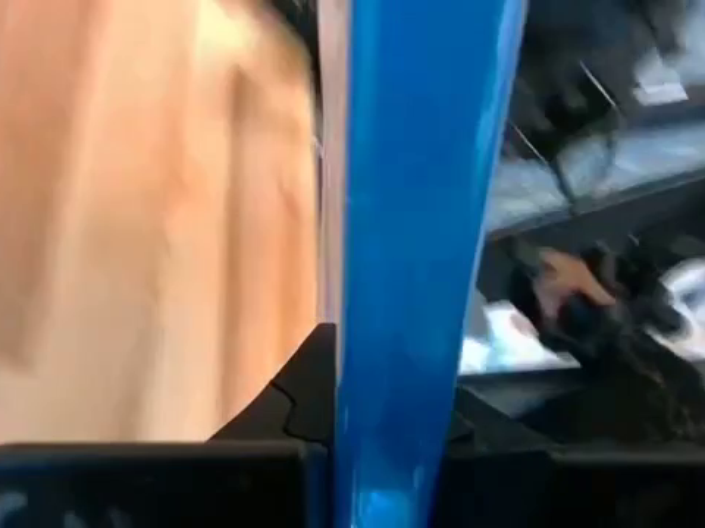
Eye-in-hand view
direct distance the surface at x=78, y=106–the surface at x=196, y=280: 0.10 m
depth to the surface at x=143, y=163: 0.23 m
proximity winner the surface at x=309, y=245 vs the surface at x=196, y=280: the surface at x=196, y=280
